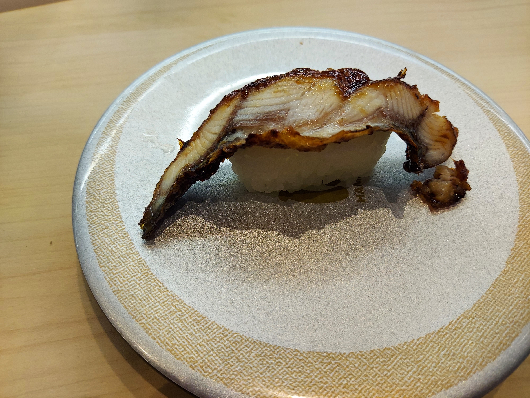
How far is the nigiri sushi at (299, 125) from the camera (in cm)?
10.9
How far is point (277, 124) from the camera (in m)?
0.10
